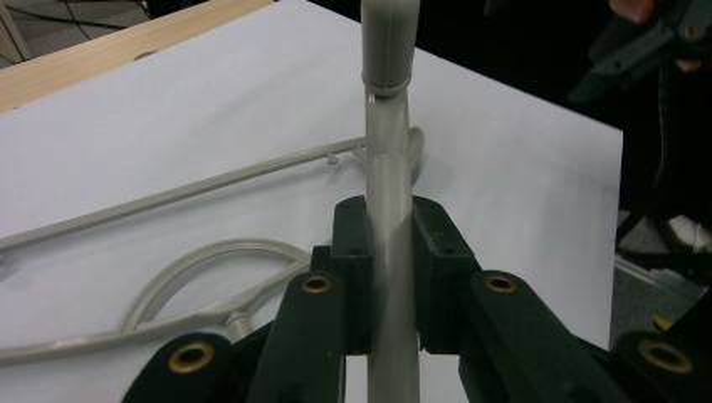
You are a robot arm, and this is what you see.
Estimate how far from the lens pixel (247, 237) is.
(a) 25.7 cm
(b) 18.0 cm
a
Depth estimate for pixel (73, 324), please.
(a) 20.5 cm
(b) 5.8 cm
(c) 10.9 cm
a
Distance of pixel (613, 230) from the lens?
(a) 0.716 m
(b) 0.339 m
b
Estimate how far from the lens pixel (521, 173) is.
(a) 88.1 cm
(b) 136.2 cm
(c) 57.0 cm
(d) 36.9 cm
d
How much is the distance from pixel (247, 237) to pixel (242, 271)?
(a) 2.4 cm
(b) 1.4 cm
a
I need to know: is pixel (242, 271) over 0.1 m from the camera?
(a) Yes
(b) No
a
